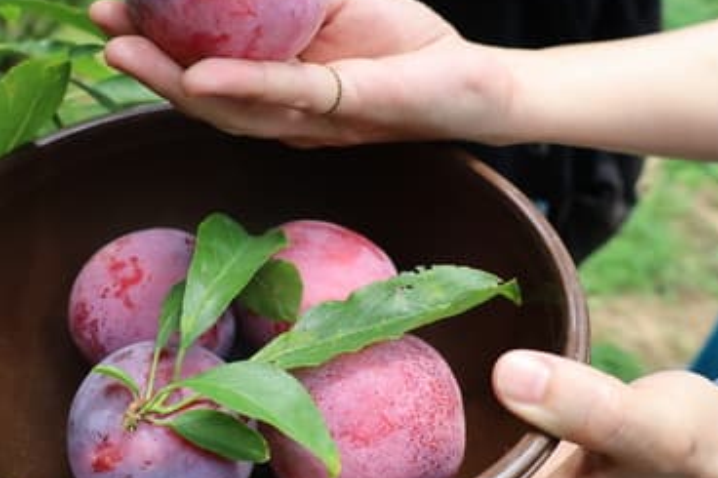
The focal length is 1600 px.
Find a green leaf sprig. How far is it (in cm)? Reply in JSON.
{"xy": [289, 350], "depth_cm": 50.0}
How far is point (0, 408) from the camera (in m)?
0.54
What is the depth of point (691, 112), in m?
0.63
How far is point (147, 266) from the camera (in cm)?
55.5
